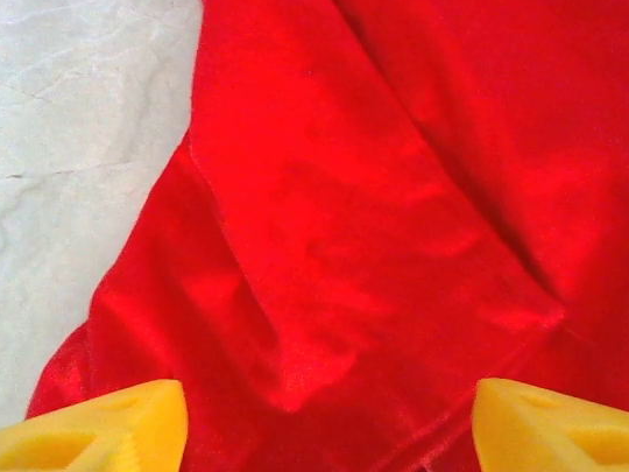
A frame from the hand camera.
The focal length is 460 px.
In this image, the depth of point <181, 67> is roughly 6 in.
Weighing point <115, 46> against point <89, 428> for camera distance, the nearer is point <89, 428>.
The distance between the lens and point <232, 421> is 5 in.
